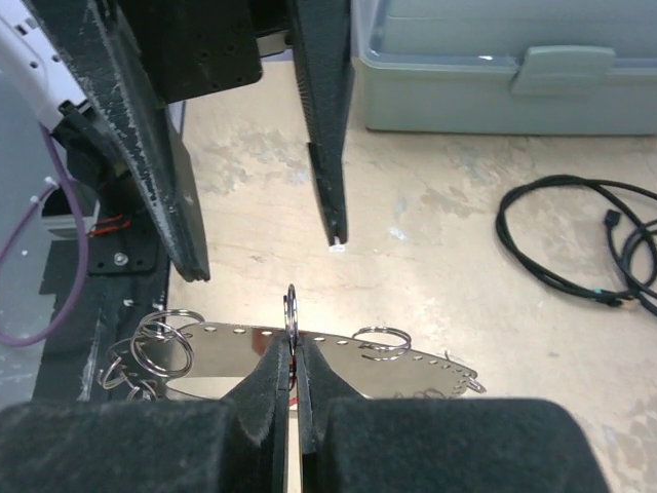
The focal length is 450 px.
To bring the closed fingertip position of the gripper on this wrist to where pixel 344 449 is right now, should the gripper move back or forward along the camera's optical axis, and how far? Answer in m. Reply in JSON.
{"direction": "back", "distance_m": 0.112}

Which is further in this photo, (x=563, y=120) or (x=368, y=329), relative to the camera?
(x=563, y=120)

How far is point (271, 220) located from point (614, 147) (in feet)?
1.480

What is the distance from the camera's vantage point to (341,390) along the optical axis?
9.2cm

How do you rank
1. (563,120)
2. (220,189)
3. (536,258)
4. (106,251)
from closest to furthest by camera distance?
(106,251) < (536,258) < (220,189) < (563,120)

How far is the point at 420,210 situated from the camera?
0.522m

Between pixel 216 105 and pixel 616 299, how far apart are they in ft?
1.728

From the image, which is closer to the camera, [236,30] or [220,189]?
[236,30]

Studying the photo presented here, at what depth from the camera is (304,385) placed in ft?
0.313

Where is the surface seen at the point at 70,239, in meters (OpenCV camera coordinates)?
(-0.281, -0.007, 0.466)

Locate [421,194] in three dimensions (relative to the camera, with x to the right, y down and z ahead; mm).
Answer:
(108, -61, 535)

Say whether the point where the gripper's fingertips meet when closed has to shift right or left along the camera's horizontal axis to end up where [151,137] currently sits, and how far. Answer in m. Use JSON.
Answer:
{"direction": "left", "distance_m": 0.039}

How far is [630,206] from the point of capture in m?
0.539

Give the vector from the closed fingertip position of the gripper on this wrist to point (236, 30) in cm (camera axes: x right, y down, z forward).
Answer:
(-2.1, -10.4, 0.8)

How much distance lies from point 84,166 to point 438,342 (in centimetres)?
37.4

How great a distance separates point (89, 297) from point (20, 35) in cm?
24.0

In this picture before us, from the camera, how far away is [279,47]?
172mm

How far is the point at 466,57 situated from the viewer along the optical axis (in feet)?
1.618

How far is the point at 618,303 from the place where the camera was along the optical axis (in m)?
0.460

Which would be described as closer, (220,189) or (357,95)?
(220,189)

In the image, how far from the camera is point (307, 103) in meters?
0.126

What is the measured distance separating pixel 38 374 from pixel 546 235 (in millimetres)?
539

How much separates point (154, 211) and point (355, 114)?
0.515m

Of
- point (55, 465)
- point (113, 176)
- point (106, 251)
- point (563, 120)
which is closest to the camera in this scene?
point (55, 465)

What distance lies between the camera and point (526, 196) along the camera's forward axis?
0.540m

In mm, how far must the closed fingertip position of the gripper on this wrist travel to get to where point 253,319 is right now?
301

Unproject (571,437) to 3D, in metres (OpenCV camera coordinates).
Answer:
(0.018, 0.014, 0.034)
